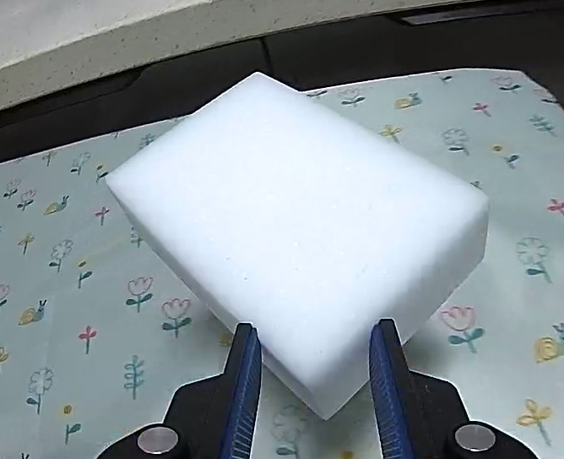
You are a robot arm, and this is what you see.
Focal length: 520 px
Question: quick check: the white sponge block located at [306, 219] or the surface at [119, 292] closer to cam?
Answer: white sponge block located at [306, 219]

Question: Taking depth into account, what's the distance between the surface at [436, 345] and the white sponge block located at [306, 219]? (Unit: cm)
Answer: 10.9

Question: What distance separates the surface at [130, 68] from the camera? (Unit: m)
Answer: 0.413

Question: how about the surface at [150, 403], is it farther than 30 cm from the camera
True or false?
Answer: false

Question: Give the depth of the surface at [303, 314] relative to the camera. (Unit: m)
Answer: 0.118

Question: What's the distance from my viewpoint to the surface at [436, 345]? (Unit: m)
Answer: 0.211

